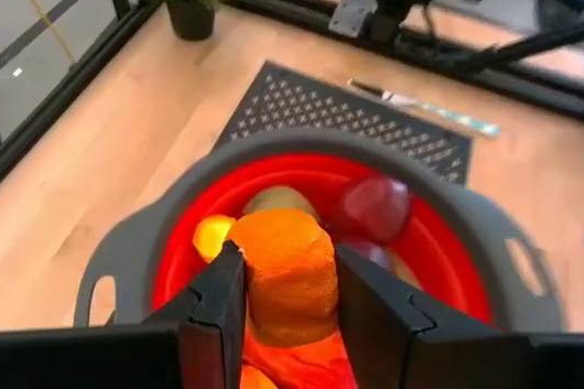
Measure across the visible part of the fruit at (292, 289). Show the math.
Actual size ~ 3.9 cm
Endpoints: (272, 209), (306, 343)
Apparent size = sqrt((306 - 272)**2 + (343 - 209)**2) = 138 px
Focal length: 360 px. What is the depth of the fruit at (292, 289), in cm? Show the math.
Depth = focal length * actual size / apparent size = 360 * 3.9 / 138 = 10.2 cm
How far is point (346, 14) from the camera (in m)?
0.589
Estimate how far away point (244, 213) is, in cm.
22.1
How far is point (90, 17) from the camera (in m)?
1.858
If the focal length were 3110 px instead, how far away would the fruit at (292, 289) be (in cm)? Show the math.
Depth = focal length * actual size / apparent size = 3110 * 3.9 / 138 = 87.9 cm
